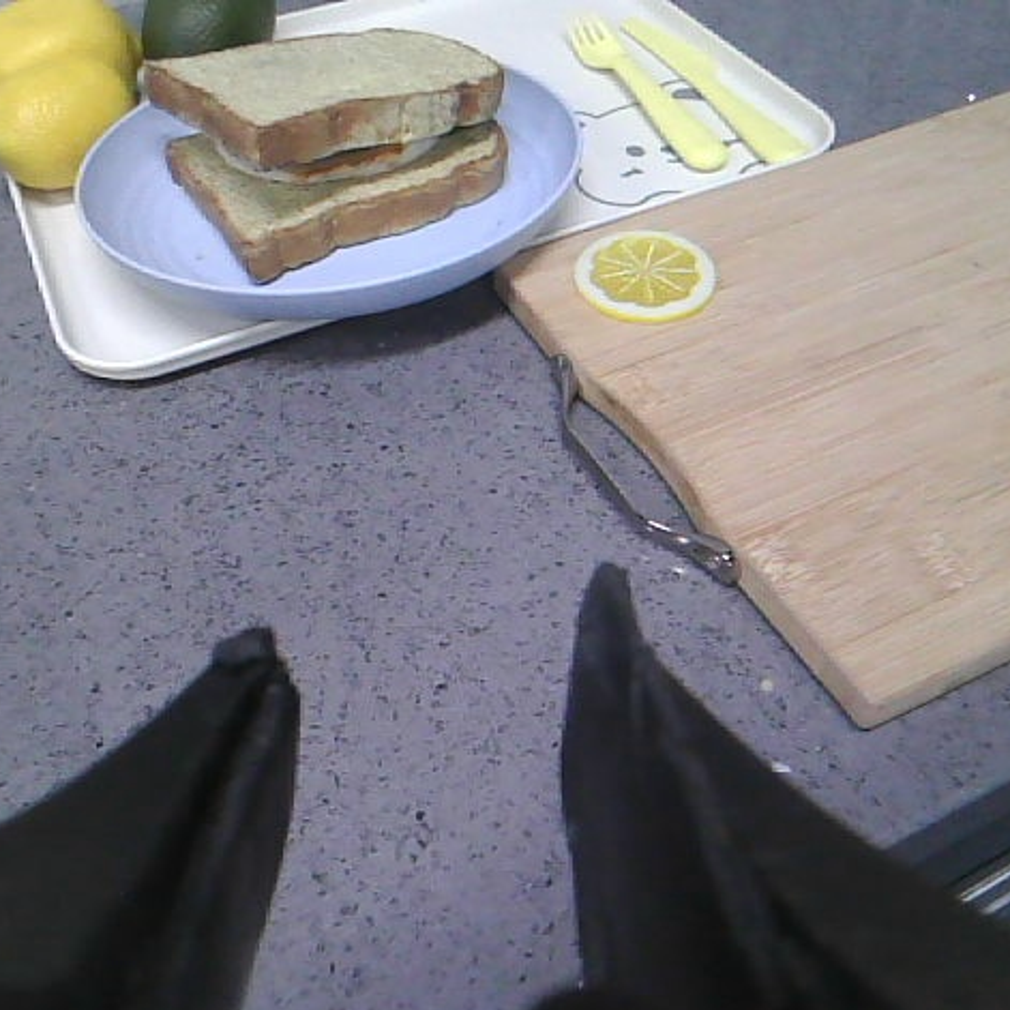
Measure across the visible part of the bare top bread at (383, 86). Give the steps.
Physical span ≈ 14.1 cm
Opposite edges: (181, 119), (501, 68)
Span in the image = sqrt((501 - 181)^2 + (119 - 68)^2) = 324 px
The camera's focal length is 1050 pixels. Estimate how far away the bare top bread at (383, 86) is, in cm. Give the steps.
Depth = focal length * physical span / span in the image = 1050 * 14.1 / 324 = 45.7 cm
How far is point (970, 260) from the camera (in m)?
0.432
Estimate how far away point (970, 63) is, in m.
0.572
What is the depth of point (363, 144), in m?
0.433
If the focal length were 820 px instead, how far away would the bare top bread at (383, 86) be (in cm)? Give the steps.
Depth = focal length * physical span / span in the image = 820 * 14.1 / 324 = 35.7 cm
